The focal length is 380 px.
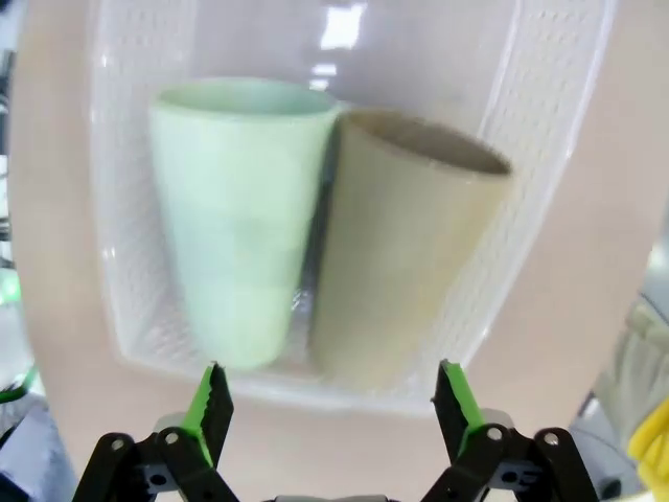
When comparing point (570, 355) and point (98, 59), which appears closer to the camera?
point (98, 59)

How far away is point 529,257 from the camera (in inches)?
10.70

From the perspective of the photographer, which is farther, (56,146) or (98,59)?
(56,146)

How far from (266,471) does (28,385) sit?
0.479 m

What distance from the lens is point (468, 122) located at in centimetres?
23.4

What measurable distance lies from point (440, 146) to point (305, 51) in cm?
10.7

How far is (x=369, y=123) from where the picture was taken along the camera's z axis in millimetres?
182

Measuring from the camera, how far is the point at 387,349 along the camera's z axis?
0.688 feet

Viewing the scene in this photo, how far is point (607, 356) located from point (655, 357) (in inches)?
17.80

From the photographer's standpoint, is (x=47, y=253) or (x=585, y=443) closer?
(x=47, y=253)

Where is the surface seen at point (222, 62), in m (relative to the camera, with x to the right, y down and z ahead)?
(-0.075, -0.132, 0.217)

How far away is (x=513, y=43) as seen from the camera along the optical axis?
21.0 centimetres

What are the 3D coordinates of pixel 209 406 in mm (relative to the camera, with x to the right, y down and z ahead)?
(-44, 50, 121)

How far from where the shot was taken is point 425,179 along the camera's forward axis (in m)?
0.136

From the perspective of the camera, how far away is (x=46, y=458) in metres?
1.229

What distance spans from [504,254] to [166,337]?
217mm

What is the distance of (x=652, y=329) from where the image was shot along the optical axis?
650mm
